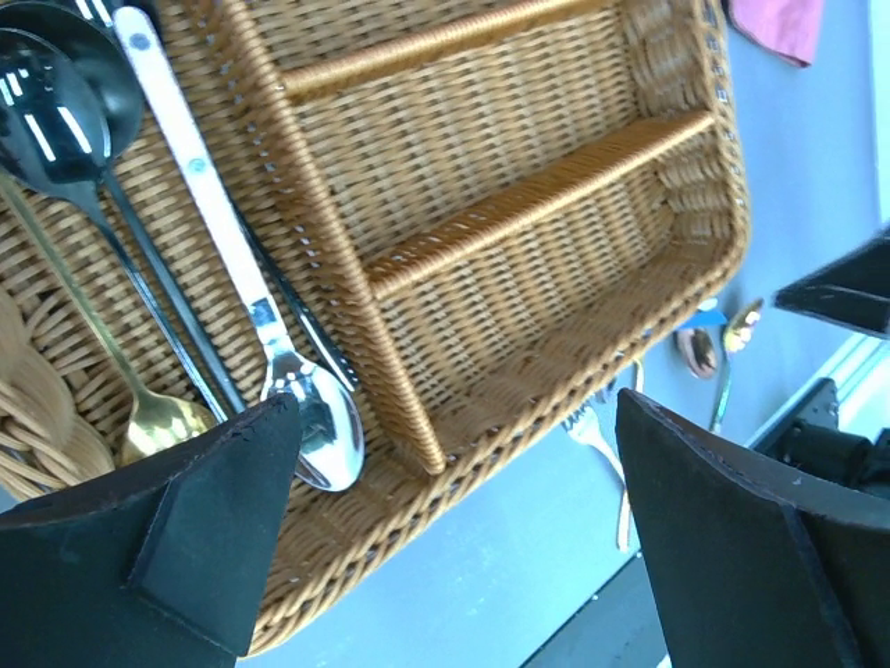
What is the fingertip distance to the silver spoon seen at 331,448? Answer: That's about 117 mm.
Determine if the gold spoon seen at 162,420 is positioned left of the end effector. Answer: Yes
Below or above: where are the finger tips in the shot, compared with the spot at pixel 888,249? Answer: The finger tips appear below the spot at pixel 888,249 in the shot.
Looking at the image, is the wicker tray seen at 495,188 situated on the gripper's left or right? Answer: right
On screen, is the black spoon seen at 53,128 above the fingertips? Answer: Yes.
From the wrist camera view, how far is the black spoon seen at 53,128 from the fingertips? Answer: I'd put it at 161 mm.
